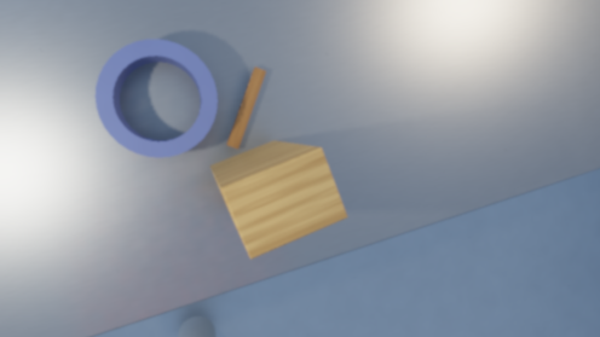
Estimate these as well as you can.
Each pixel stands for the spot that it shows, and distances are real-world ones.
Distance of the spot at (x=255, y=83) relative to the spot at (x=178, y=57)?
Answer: 8.5 cm
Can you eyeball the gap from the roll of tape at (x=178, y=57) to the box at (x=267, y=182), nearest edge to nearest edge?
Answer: 2.6 cm
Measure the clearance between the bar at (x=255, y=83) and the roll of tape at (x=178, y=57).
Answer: 2.1 cm
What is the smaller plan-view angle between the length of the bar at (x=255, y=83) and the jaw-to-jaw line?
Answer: 69 deg
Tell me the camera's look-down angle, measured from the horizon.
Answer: 78 deg
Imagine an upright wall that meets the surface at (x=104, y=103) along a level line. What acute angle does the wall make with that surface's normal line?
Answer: 0 deg
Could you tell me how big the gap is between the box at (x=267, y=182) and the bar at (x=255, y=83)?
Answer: 0.5 cm
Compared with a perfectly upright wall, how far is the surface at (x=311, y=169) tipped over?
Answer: 90 deg
